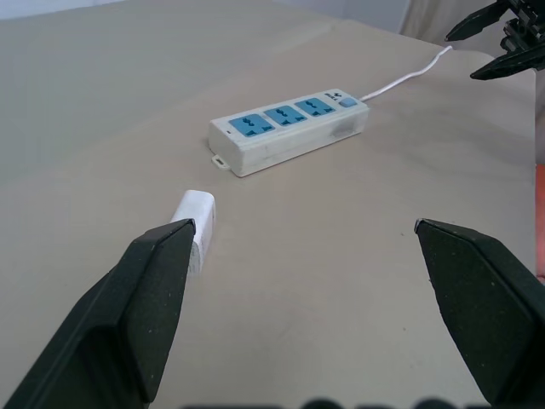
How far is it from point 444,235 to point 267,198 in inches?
7.99

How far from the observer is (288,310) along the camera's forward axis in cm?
21.0

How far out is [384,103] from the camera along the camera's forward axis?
43.8 cm

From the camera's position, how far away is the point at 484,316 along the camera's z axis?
0.231 ft

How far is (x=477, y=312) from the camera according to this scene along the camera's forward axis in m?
0.073

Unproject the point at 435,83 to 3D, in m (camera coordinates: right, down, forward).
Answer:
(0.246, -0.188, 0.507)

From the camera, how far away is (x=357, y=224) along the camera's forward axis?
27.1 cm

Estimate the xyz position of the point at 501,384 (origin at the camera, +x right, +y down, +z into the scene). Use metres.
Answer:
(0.045, 0.035, 0.066)

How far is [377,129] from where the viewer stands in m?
0.385

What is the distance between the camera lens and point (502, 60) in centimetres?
32.0

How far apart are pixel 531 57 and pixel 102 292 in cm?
39.3

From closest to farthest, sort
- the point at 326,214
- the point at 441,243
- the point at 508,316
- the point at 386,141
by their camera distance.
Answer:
the point at 508,316, the point at 441,243, the point at 326,214, the point at 386,141

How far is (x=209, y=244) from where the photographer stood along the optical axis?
239 mm

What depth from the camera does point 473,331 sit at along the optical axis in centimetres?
7.4

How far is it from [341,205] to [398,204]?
2.04 inches

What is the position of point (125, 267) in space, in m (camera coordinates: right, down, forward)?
(-0.030, 0.012, 0.068)

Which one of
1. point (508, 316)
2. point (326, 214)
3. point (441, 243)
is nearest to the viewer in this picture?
point (508, 316)

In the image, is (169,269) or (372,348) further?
(372,348)

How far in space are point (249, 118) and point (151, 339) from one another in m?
0.272

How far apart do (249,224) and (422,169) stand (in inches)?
7.63

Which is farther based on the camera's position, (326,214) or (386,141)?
(386,141)

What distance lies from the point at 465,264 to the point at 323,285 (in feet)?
0.507

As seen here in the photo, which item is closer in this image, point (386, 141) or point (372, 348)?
point (372, 348)
